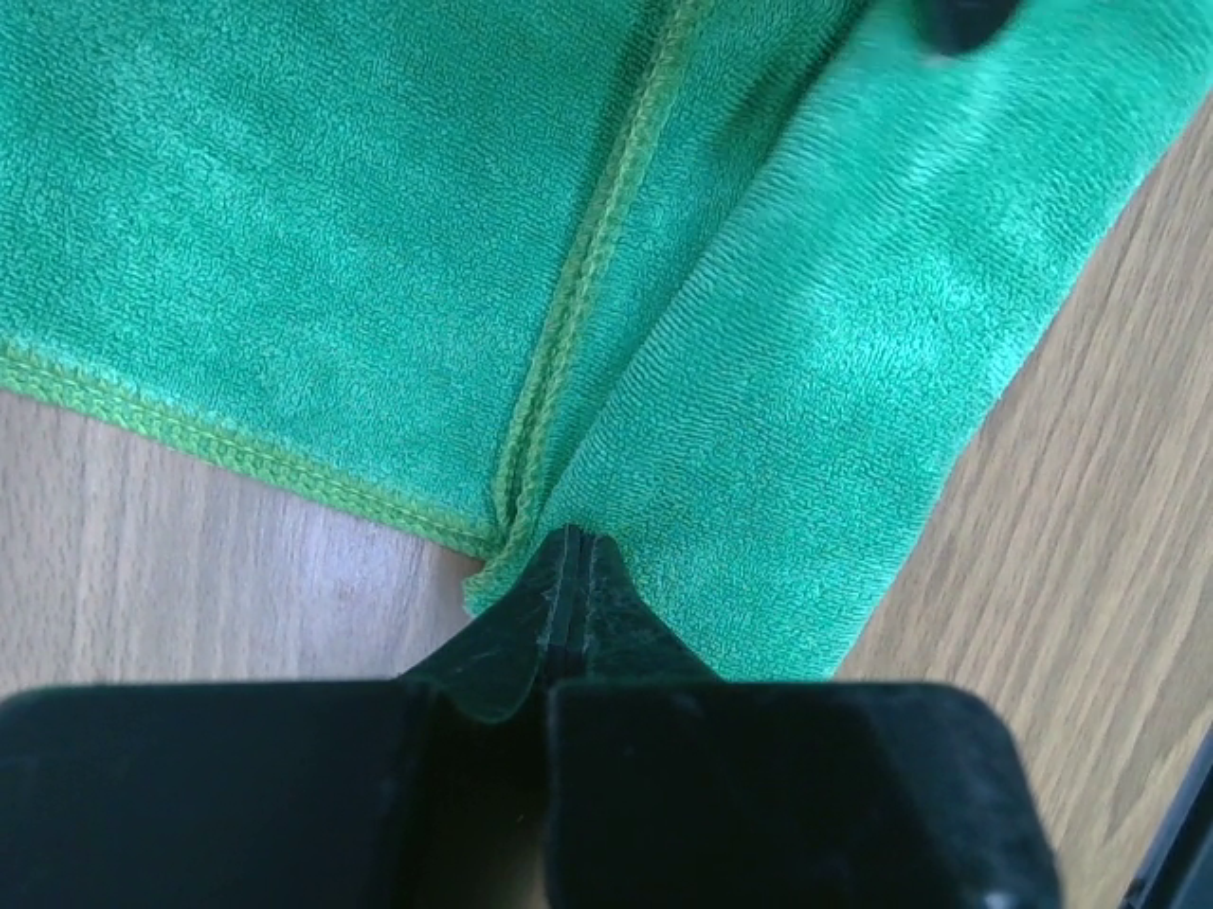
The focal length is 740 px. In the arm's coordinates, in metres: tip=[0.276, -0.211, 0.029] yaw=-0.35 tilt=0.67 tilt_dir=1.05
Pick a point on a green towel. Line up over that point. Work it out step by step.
Green towel: pixel (685, 279)
Spot straight below the gripper: (575, 520)
Offset right in the image ≈ 0.023 m
Offset up in the image ≈ 0.052 m
Image right, in the arm's axes = (cos(yaw), sin(yaw)) = (cos(-0.35), sin(-0.35)) = (0.939, -0.343)
Image up, in the arm's axes = (-sin(yaw), cos(yaw)) = (0.343, 0.939)
Move = offset right × image right + offset up × image up = 0.023 × (0.939, -0.343) + 0.052 × (0.343, 0.939) = (0.039, 0.041) m
Goal = tip + move = (0.276, -0.211) + (0.039, 0.041) = (0.315, -0.170) m
Length of the move = √(0.039² + 0.041²) = 0.057 m
Already lined up (within 0.02 m)? 0.057 ≥ 0.02, so no
